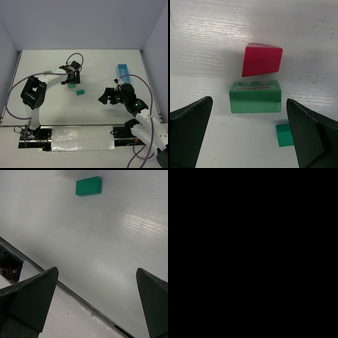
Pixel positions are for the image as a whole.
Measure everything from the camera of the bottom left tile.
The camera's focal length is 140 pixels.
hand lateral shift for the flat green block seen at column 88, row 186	left 23 millimeters
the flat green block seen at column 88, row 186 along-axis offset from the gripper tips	206 millimeters
